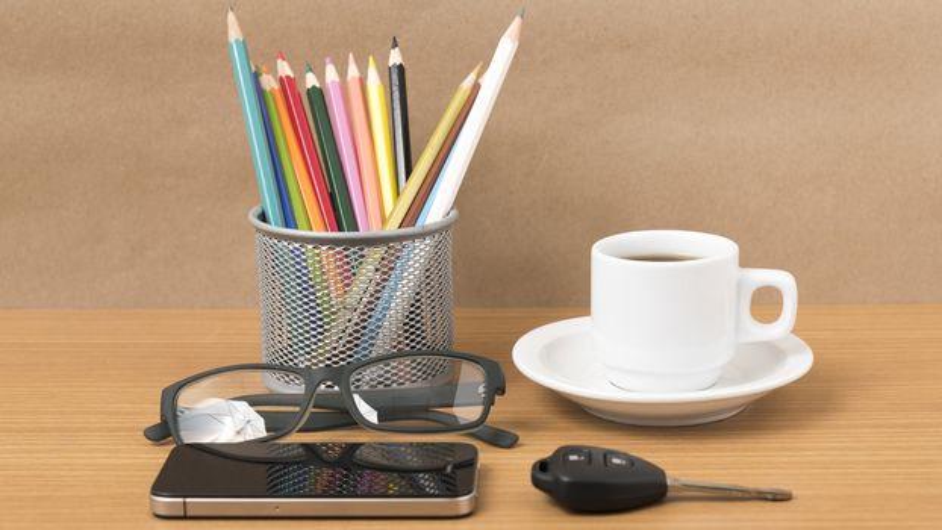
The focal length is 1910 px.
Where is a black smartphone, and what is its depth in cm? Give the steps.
Location: (317, 482)
Opposite edges: (153, 485), (474, 479)
Span in the image = √((474 - 153)² + (485 - 479)²) = 321 px
Physical span ≈ 11.7 cm
Depth = focal length · physical span / span in the image = 1910 · 11.7 / 321 = 69.6 cm
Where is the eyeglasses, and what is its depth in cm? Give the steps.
Location: (341, 400)
Opposite edges: (162, 409), (505, 388)
Span in the image = √((505 - 162)² + (409 - 388)²) = 344 px
Physical span ≈ 14.0 cm
Depth = focal length · physical span / span in the image = 1910 · 14.0 / 344 = 77.7 cm
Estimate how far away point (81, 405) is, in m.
0.800
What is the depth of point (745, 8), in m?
0.897
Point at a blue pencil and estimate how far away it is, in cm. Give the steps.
Location: (253, 124)
Opposite edges: (229, 9), (276, 226)
Span in the image = √((276 - 229)² + (226 - 9)²) = 222 px
Physical span ≈ 9.3 cm
Depth = focal length · physical span / span in the image = 1910 · 9.3 / 222 = 80.0 cm
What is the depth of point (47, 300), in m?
0.945
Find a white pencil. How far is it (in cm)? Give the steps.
Location: (473, 124)
Opposite edges: (432, 221), (521, 11)
Span in the image = √((521 - 432)² + (221 - 11)²) = 228 px
Physical span ≈ 9.6 cm
Depth = focal length · physical span / span in the image = 1910 · 9.6 / 228 = 80.4 cm
